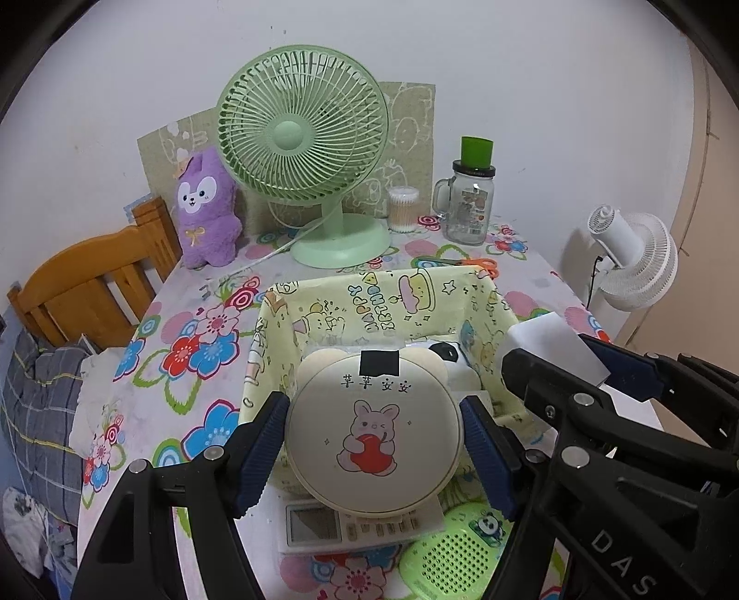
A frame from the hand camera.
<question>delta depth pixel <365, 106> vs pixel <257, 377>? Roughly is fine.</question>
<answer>Around 69 mm.</answer>
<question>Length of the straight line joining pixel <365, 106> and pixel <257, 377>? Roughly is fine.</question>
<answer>Around 286 mm.</answer>
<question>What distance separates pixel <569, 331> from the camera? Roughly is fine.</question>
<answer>Around 112 mm.</answer>
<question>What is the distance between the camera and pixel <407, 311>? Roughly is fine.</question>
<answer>Around 263 mm.</answer>
